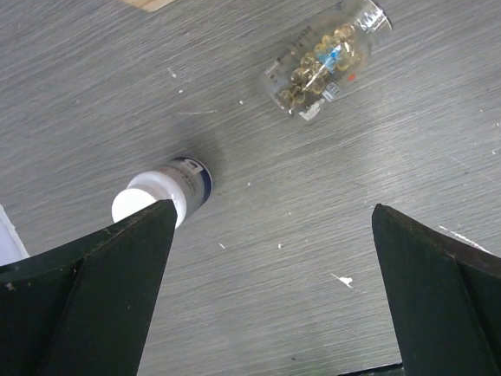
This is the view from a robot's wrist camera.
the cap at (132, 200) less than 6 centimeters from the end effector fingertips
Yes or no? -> no
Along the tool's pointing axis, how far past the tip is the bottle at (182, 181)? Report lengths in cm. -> approx. 7.7 centimeters
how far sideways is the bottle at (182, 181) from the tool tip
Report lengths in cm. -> left: 7.1 centimeters
